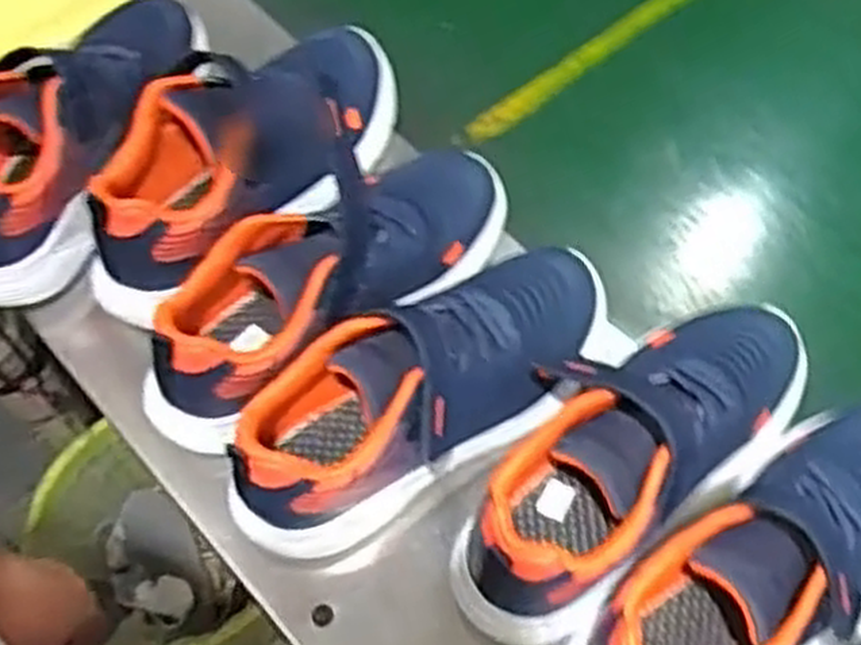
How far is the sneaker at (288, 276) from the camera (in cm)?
59.4
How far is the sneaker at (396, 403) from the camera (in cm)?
56.4
